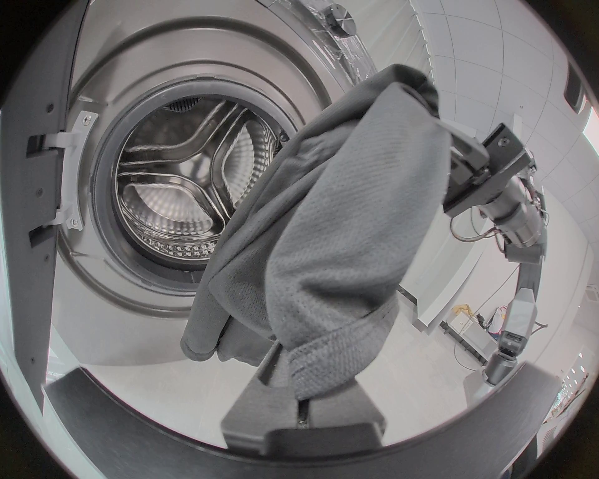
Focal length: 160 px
1. Compute the depth of the drum located at 168,200 in camera coordinates. I need it in centimeters. No need to be exact.
37 cm
2. How far away does the surface at 250,130 sit from the point where this was shot? I need it in centimeters. No need to be exact.
42 cm
3. Distance, the surface at 197,196 to the surface at 250,130? I need it in centimeters. No need to be exact.
25 cm
4. what is distance of the surface at 210,102 to the camera
I need it in centimeters. No need to be exact.
31 cm
5. Please estimate how far the drum located at 168,200 lies from the surface at 222,131. I need it in centimeters. No need to be exact.
24 cm
6. From the camera's point of view, which is nearer: the surface at 197,196 or the surface at 222,131?
the surface at 222,131
7. How far from the camera would you say the surface at 236,363 is? I need it in centimeters. No need to be exact.
41 cm
